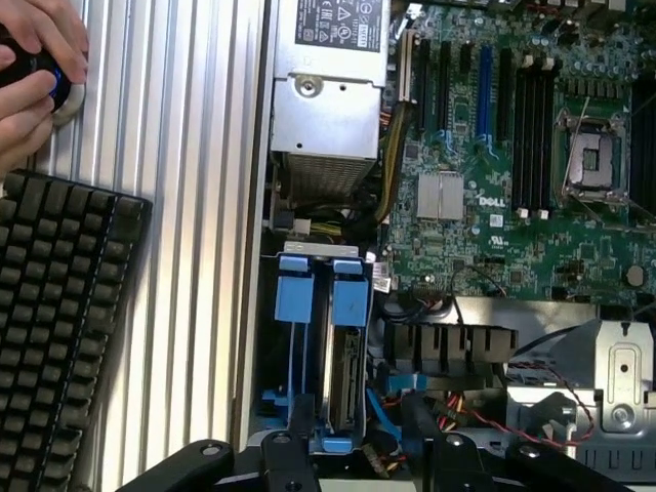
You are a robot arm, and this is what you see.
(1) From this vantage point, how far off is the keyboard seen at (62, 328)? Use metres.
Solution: 0.337 m
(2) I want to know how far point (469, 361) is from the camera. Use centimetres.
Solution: 30.7 cm
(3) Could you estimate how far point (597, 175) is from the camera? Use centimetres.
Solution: 39.5 cm
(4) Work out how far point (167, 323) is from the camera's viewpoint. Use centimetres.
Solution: 38.5 cm
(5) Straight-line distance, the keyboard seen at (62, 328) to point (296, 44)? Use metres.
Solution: 0.297 m
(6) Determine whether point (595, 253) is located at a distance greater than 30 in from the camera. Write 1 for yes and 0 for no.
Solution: 0
